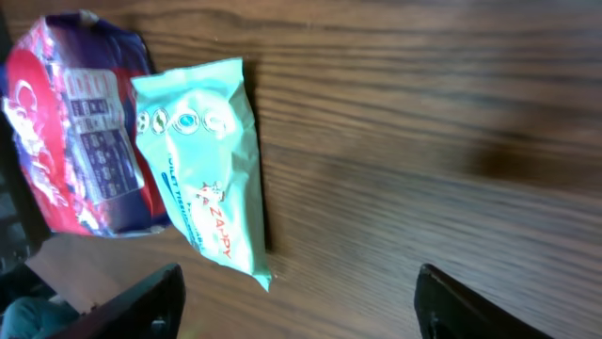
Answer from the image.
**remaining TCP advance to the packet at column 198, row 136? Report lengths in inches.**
Still 3.0 in.

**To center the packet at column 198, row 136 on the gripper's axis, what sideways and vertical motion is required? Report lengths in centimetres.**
Go 5.1 cm to the left and 2.2 cm up.

